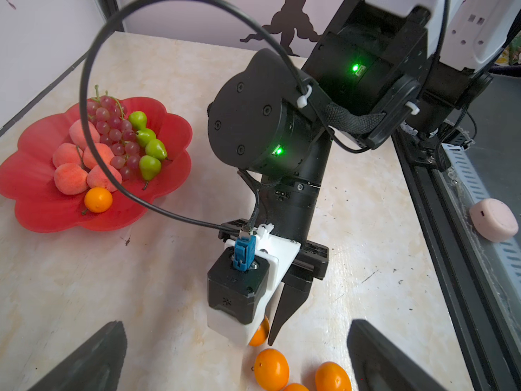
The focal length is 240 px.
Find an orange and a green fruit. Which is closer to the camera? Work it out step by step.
Orange: pixel (272, 370), depth ≈ 22.0 cm
Green fruit: pixel (145, 135), depth ≈ 37.6 cm
Compare the depths: 22.0 < 37.6
Answer: orange
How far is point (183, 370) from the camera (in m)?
0.238
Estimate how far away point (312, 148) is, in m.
0.202
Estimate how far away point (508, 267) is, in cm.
31.6
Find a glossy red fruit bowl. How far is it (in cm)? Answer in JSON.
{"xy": [49, 211], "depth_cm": 29.9}
